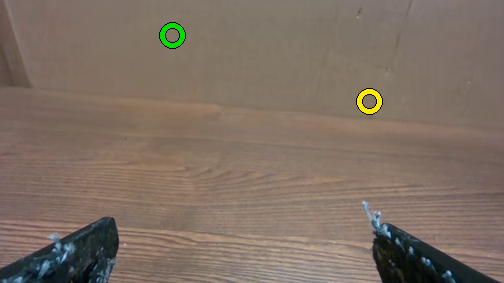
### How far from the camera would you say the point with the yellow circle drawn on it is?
62 cm

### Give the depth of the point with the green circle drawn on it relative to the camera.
55 cm

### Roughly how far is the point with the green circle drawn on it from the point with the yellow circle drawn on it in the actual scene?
47 cm

